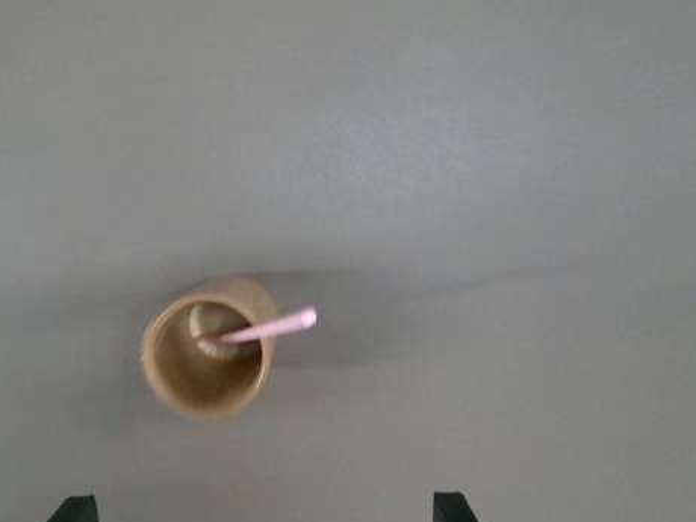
Point to the pale-pink chopstick, then give the depth in cm.
[271, 326], 37.9 centimetres
I want to know how far the point at [62, 159] is from the point at [543, 301]. (Unit: cm) Just the number.
41.8
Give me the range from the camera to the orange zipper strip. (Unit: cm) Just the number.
Not in the image.
